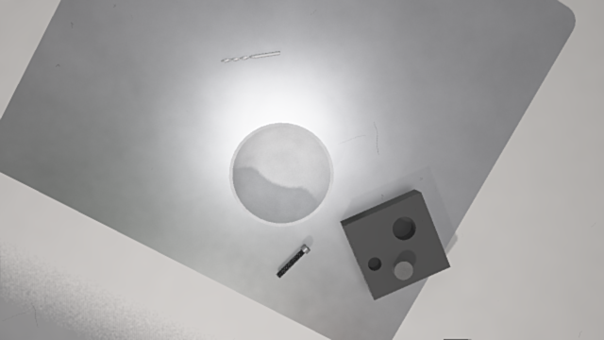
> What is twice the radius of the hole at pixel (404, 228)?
2 centimeters
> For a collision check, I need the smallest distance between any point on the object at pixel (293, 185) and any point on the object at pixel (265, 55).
7 centimeters
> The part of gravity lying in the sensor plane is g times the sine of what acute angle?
7°
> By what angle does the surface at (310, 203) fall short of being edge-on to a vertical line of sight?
32°
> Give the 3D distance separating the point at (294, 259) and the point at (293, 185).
7 centimeters
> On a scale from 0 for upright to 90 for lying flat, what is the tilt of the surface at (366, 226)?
90°
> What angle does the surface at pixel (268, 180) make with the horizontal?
0°
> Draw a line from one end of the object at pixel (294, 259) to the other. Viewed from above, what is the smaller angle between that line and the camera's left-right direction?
45°
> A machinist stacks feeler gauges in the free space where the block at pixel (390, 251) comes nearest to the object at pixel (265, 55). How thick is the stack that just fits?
17 centimeters
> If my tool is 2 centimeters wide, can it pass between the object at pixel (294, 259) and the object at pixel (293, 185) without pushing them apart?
yes
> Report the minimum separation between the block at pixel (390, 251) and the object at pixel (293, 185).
3 centimeters
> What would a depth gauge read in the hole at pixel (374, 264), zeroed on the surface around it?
1 centimeter
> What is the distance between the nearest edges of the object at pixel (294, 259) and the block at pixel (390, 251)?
4 centimeters
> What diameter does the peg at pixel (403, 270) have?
2 centimeters
